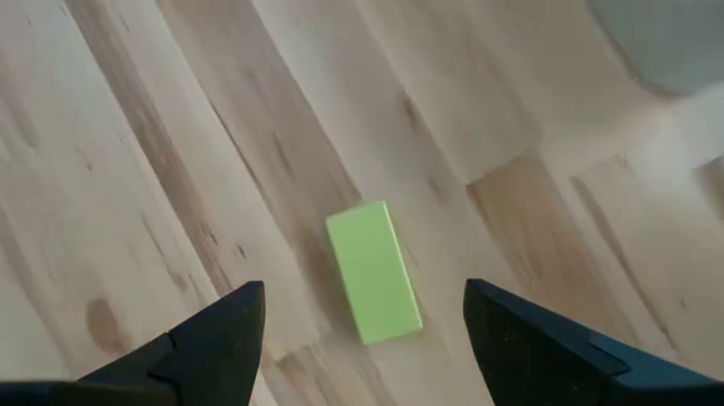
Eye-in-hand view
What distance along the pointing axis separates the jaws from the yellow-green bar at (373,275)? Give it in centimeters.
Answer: 7 centimeters
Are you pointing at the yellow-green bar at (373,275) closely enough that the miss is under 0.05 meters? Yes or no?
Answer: yes
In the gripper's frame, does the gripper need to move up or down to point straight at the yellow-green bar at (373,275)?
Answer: down
